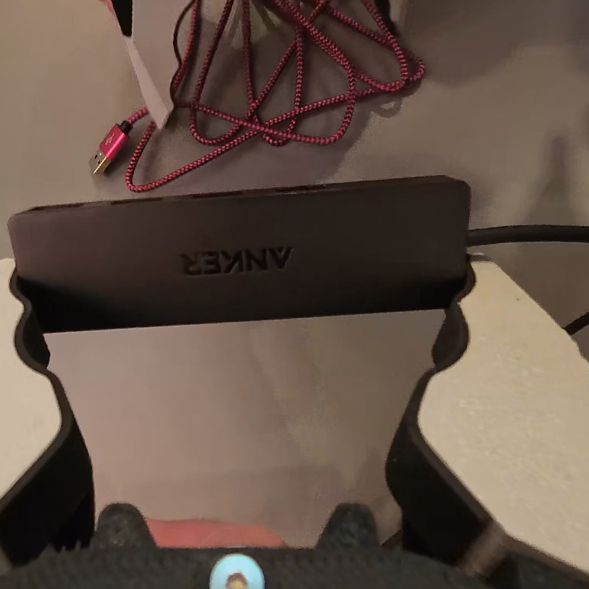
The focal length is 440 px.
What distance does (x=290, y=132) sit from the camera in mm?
241

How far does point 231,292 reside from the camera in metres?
0.106

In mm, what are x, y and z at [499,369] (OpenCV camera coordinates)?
(36, 13, 88)

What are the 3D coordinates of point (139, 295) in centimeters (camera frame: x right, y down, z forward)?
(-3.9, 0.0, 10.4)

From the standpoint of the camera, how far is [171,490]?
9.08 inches

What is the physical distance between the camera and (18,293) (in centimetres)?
9.6

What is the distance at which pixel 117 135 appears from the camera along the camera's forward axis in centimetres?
23.5

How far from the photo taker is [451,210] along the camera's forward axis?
0.105m

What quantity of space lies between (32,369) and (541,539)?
0.083 metres

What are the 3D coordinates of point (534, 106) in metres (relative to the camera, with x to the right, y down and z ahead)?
(0.121, -0.098, 0.243)

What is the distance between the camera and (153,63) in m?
0.188

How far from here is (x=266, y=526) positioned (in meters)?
0.230

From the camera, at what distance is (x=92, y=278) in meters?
0.101
